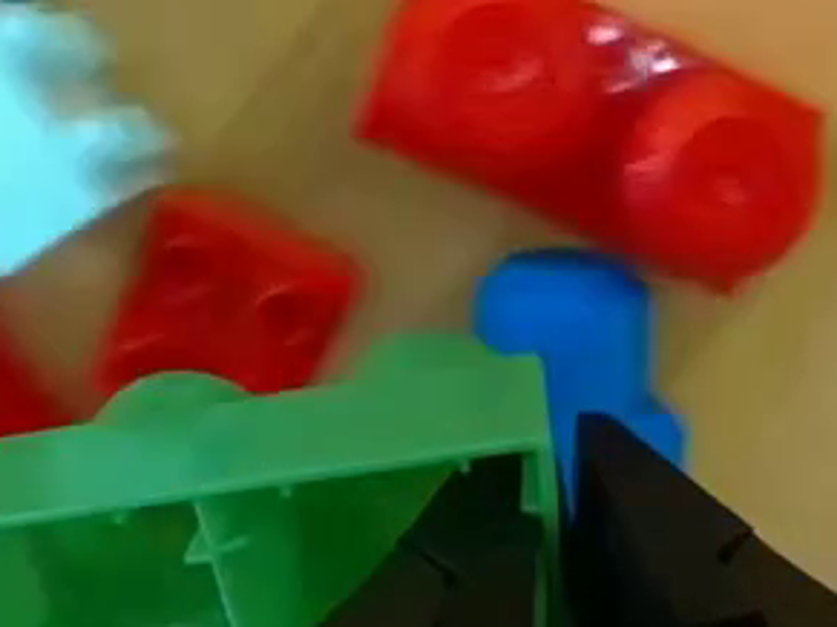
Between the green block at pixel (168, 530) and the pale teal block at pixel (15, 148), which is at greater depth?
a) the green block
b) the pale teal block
b)
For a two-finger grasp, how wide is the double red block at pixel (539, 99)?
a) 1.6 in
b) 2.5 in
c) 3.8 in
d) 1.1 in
d)
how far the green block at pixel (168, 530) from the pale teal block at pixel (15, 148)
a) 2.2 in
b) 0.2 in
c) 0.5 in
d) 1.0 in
a)
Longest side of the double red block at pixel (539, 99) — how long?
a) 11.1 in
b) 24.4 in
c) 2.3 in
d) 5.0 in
c)
